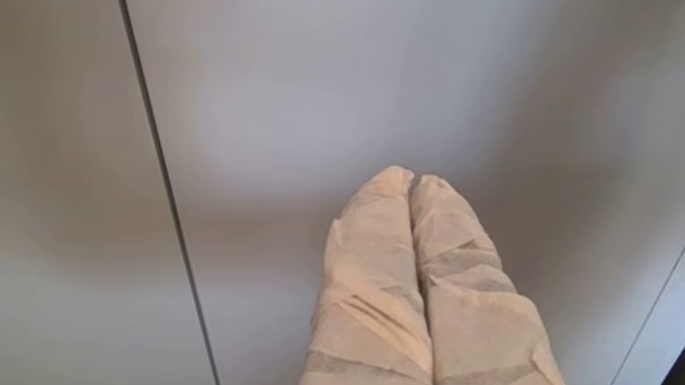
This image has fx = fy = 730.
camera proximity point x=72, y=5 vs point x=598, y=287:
point x=72, y=5
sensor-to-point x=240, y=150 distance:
52 cm
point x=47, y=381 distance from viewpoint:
70 cm
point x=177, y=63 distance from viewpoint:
46 cm
